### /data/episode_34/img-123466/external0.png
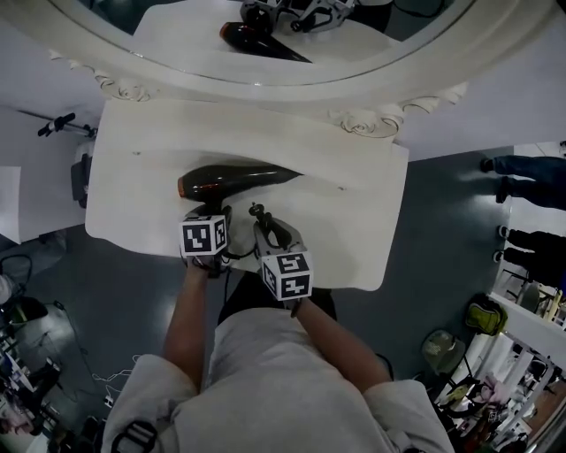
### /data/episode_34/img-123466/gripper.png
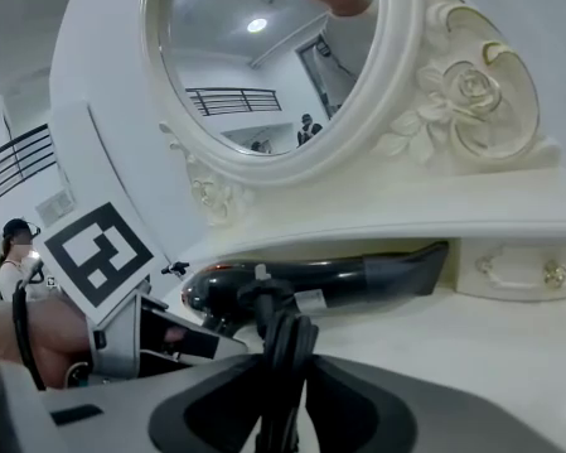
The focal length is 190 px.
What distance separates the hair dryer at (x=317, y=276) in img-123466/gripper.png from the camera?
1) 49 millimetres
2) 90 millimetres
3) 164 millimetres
3) 164 millimetres
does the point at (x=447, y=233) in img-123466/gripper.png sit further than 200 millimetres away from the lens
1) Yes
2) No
2) No
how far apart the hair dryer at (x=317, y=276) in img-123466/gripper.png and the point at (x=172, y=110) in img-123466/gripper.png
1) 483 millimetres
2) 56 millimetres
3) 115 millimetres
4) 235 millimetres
1) 483 millimetres
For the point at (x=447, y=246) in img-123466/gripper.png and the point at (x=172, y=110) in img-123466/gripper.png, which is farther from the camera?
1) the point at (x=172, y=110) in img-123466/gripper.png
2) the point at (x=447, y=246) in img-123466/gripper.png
1) the point at (x=172, y=110) in img-123466/gripper.png
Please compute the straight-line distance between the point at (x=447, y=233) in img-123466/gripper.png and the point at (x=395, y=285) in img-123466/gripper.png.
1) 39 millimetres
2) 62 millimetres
2) 62 millimetres
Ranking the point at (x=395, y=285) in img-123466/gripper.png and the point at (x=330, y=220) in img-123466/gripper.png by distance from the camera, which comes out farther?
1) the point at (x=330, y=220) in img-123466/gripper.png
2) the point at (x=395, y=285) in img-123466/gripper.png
1) the point at (x=330, y=220) in img-123466/gripper.png
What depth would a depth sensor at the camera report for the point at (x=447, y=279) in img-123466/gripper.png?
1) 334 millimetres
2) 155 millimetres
2) 155 millimetres
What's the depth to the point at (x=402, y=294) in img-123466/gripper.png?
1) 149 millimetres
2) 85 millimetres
1) 149 millimetres
